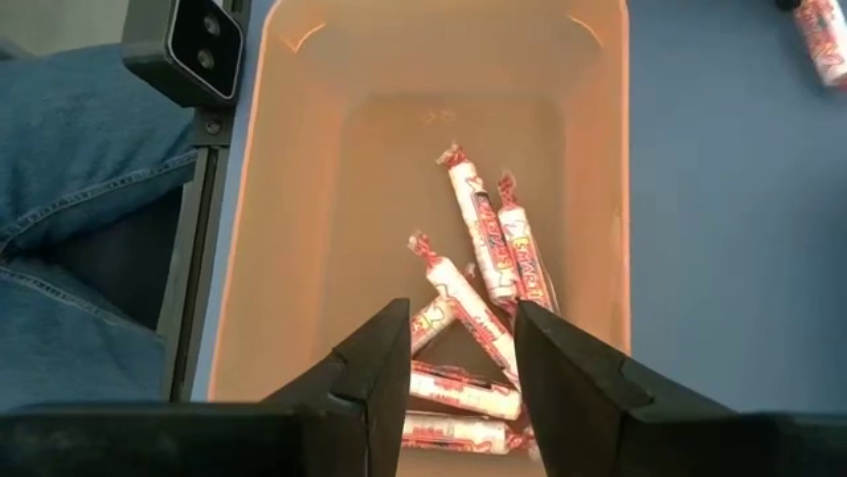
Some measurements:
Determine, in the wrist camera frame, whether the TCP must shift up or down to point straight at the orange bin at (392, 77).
up

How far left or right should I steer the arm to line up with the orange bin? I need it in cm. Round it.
3 centimetres left

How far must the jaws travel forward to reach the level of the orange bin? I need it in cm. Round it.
12 centimetres

